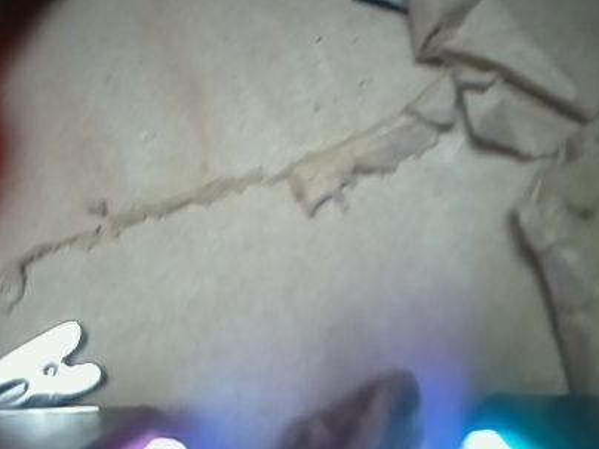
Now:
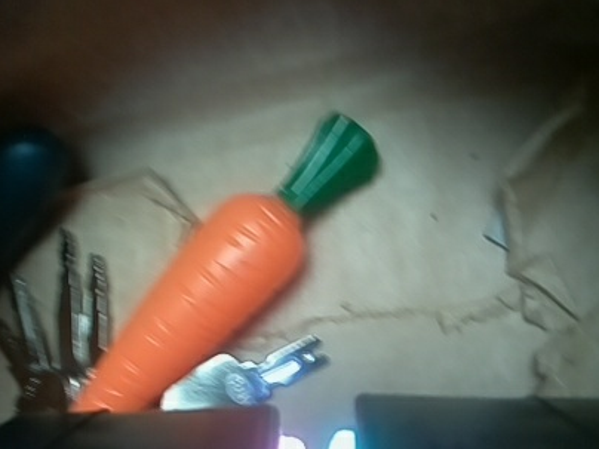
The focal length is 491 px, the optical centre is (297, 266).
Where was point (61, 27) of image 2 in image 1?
out of view
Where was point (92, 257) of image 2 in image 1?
out of view
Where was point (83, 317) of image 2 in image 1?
out of view
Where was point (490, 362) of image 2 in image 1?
[419, 254]
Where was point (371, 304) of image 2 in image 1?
[147, 190]
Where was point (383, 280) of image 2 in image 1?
[162, 135]
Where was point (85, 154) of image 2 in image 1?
out of view
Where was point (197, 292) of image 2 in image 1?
out of view
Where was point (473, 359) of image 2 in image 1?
[384, 256]
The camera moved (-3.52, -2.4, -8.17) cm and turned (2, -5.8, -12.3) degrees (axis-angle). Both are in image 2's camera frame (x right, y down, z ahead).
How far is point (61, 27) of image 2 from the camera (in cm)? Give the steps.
Match in image 1: out of view, so can't triangulate
Depth by eye ≈ 13.6 cm
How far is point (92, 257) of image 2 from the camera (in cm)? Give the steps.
Match in image 1: out of view, so can't triangulate
Depth by eye ≈ 16.4 cm
